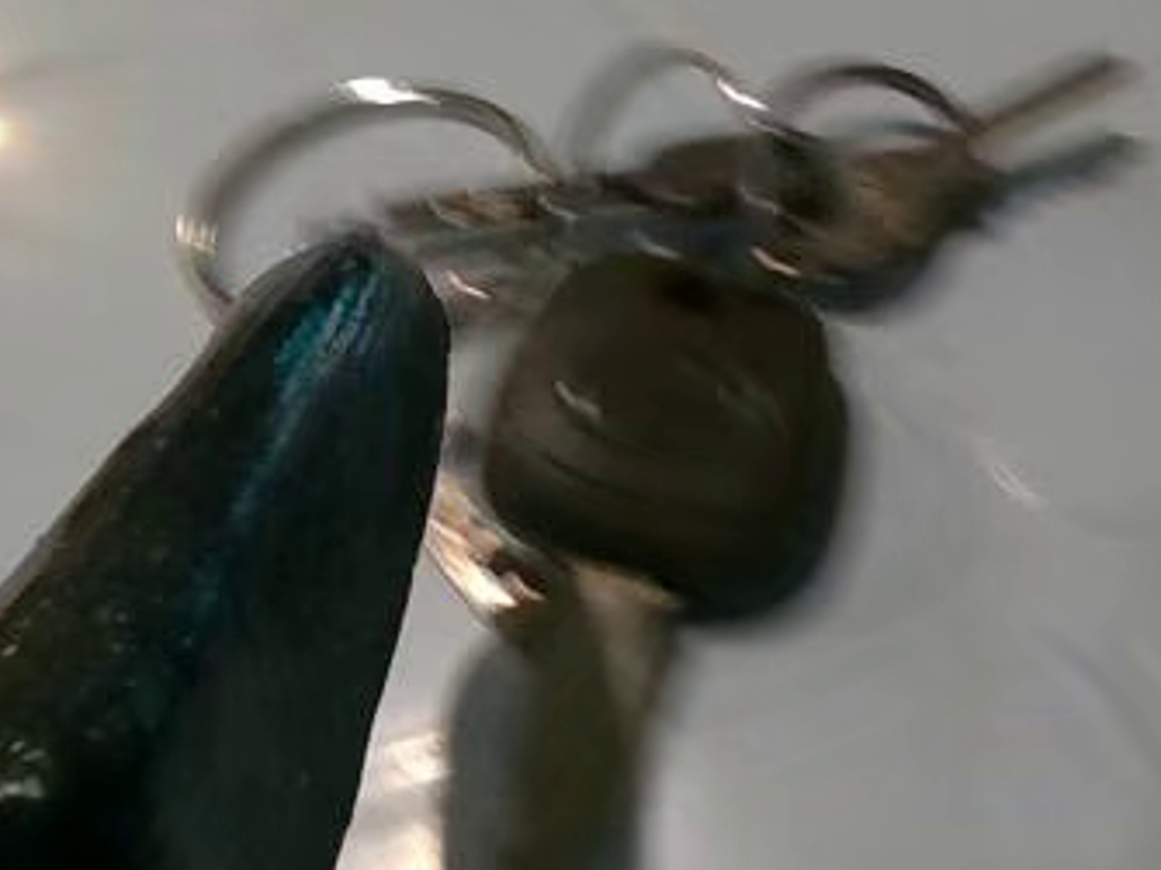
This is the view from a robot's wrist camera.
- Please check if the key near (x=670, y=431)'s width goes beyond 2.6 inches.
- no
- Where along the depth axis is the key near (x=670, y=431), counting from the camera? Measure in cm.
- roughly 13.1 centimetres
